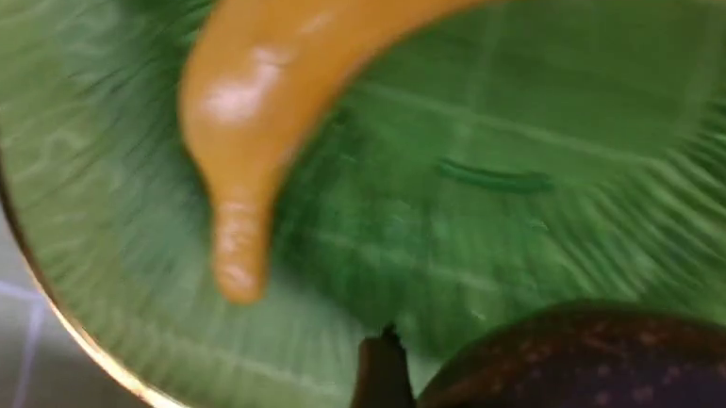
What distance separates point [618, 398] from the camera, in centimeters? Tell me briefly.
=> 11.0 cm, roughly.
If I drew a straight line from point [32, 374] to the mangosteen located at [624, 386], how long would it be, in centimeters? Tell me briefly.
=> Around 16.9 cm, point to point.
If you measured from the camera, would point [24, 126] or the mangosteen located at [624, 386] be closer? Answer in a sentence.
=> The closer one is the mangosteen located at [624, 386].
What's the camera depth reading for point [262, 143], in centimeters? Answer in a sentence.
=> It's about 15.9 cm away.
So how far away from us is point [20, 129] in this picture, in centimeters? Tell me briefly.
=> 18.1 cm.
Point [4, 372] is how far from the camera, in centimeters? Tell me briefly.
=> Close to 22.6 cm.
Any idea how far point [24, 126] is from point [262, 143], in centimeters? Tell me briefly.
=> About 6.0 cm apart.
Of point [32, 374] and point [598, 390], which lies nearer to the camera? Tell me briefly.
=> Going with point [598, 390].
